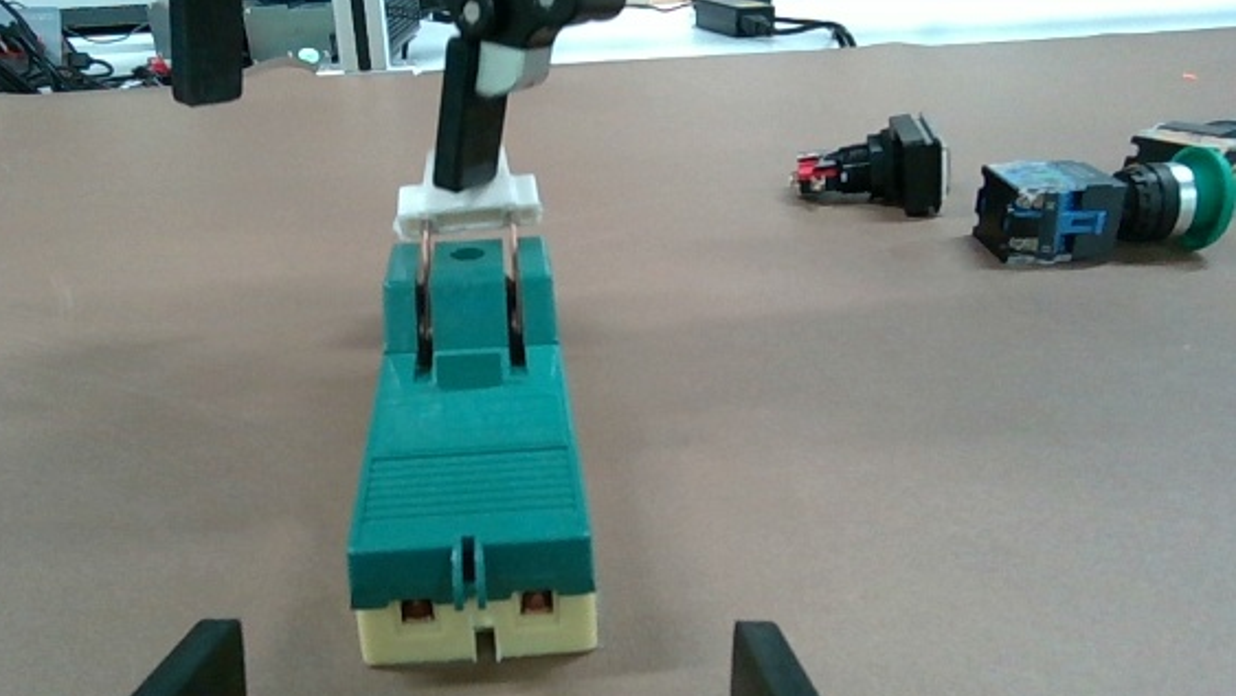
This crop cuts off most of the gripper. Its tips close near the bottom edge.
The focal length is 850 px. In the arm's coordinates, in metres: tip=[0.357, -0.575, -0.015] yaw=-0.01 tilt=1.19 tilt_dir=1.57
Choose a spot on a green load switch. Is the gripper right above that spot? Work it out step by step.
Green load switch: at (470, 492)
Where the gripper would land: (487, 671)
Offset right in the image ≈ -0.002 m
Offset up in the image ≈ 0.011 m
Image right, in the arm's axes = (cos(yaw), sin(yaw)) = (cos(-0.01), sin(-0.01)) = (1.000, -0.010)
Image up, in the arm's axes = (-sin(yaw), cos(yaw)) = (0.010, 1.000)
Move = offset right × image right + offset up × image up = -0.002 × (1.000, -0.010) + 0.011 × (0.010, 1.000) = (-0.002, 0.011) m
Goal = tip + move = (0.357, -0.575) + (-0.002, 0.011) = (0.355, -0.564) m
Length of the move = √((-0.002)² + 0.011²) = 0.011 m
Lined up (within 0.02 m)? 0.011 < 0.02, so yes
